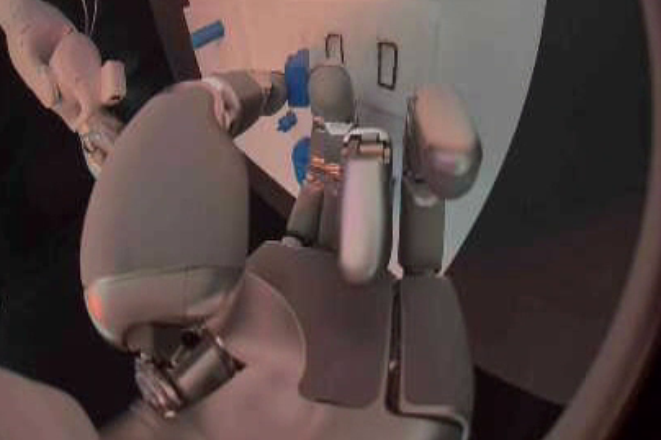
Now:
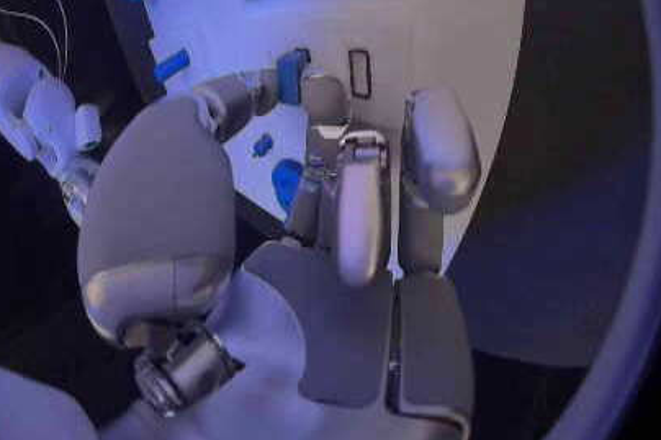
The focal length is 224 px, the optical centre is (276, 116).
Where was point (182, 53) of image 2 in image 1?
[217, 24]
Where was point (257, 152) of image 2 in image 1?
[282, 127]
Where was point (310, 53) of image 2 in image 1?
[342, 38]
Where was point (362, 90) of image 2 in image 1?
[387, 81]
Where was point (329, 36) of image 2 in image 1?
[362, 27]
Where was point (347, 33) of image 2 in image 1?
[378, 26]
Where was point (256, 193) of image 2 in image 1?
[276, 170]
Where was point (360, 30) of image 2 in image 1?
[391, 25]
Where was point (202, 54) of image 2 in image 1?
[237, 28]
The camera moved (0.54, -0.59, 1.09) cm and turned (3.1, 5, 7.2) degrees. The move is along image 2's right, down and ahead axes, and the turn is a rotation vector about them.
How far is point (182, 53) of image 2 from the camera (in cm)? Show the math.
Same point in image 1: (217, 24)
Lens distortion: too large to triangulate
Depth ~ 22.1 cm
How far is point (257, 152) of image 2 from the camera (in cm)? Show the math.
Same point in image 1: (282, 127)
Lens distortion: too large to triangulate
Depth ~ 21.0 cm
